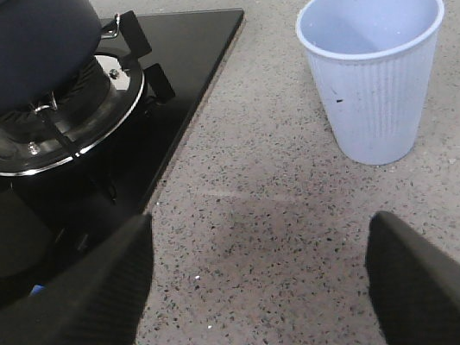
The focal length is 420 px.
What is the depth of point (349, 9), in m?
0.291
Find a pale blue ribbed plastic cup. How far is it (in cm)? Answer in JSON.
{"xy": [368, 30], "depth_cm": 29.8}
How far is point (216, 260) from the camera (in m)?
0.282
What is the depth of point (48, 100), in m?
0.351
